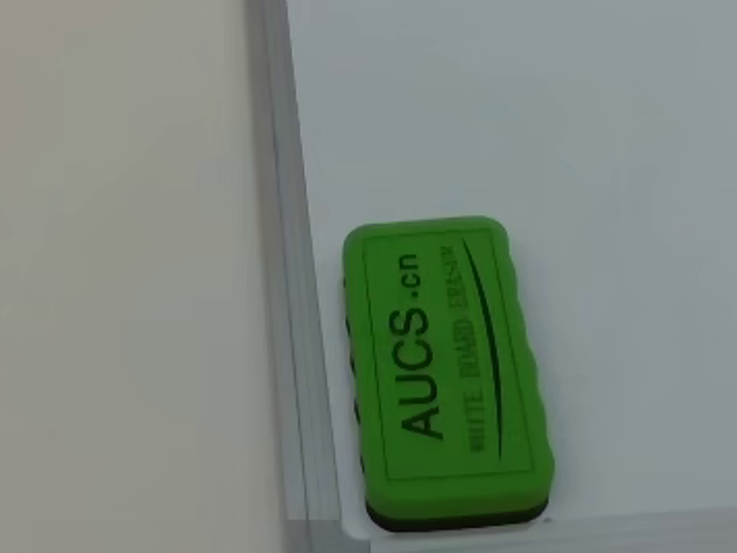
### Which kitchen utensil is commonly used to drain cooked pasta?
A colander.

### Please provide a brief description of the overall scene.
The photo shows a green whiteboard eraser with a dark underside resting near the lower left corner of a pale, whiteboard-like panel with a grey frame. The eraser bears the printed text "AUCS.cn" and "WHITE BOARD ERASER". A plain beige surface occupies the left side of the image.

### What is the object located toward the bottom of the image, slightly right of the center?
A green whiteboard eraser.

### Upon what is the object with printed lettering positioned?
A pale, framed, whiteboard-like panel.

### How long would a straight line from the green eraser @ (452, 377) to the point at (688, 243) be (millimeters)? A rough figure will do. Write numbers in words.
One hundred twenty-one millimetres

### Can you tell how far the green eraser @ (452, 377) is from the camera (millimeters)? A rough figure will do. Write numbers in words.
Four hundred one millimetres

